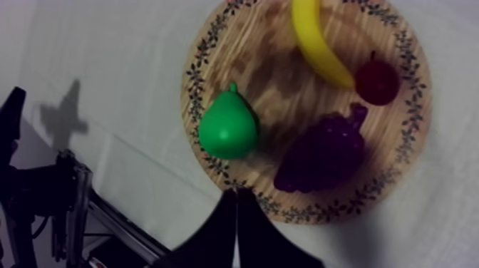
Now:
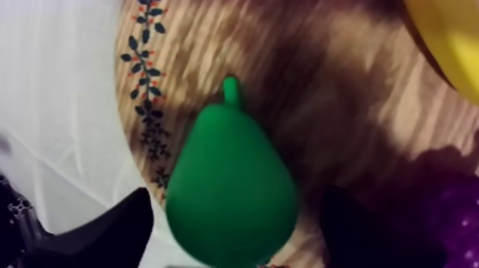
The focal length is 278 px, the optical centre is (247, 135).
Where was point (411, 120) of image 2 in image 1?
[312, 100]
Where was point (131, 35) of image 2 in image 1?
[192, 63]
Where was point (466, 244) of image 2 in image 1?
[331, 140]
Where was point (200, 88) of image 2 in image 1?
[221, 88]
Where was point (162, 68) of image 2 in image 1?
[205, 78]
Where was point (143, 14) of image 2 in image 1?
[199, 55]
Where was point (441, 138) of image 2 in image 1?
[329, 107]
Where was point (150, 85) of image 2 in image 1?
[198, 85]
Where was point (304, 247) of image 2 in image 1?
[264, 173]
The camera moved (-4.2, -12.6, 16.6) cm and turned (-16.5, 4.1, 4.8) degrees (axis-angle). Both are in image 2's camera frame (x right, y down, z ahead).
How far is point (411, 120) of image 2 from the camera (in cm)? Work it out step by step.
Same point in image 1: (312, 100)
Lens distortion: too large to triangulate
Depth ≈ 12.9 cm
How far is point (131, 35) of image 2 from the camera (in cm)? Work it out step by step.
Same point in image 1: (192, 63)
Lens distortion: too large to triangulate
Depth ≈ 14.5 cm
